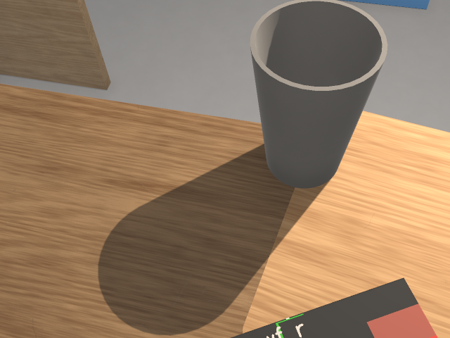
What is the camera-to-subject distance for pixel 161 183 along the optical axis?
382 mm

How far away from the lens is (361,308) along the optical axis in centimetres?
27.9

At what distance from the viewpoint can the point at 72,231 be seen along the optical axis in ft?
1.188

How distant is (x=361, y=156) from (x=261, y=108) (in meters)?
0.106

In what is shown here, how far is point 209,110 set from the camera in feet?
5.045

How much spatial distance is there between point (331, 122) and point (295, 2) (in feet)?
0.260

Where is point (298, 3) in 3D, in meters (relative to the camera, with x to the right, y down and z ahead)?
(0.045, -0.102, 0.316)

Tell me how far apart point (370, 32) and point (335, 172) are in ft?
0.354

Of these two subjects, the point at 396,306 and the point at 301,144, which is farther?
the point at 301,144

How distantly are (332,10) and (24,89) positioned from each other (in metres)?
0.274

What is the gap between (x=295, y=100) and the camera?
285mm

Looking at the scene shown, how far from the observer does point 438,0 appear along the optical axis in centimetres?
177.7

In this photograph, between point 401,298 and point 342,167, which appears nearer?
point 401,298

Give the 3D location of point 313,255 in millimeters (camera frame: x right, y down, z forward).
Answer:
(60, 58, 343)

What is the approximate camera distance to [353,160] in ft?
1.263

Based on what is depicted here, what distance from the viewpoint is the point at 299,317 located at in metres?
0.278

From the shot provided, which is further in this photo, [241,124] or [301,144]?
[241,124]
